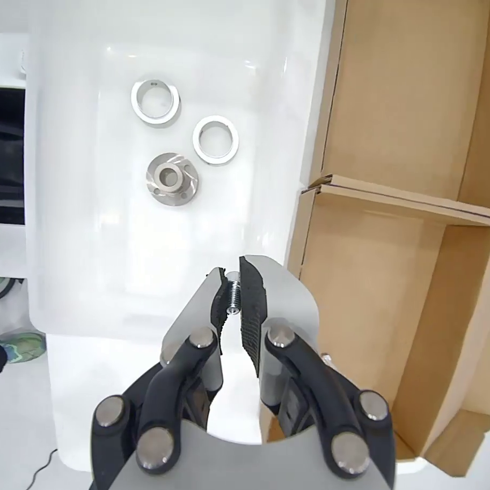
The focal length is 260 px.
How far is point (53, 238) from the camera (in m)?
0.292
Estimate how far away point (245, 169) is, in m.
0.294
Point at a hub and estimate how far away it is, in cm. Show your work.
Location: (174, 178)
Endpoints: (152, 160), (191, 199)
Size in pixels = sqrt((191 - 152)^2 + (199 - 160)^2) = 55 px
True size ≈ 5.8 cm
Depth = focal length * true size / size in pixels = 260 * 5.8 / 55 = 27.4 cm
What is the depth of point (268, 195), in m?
0.303
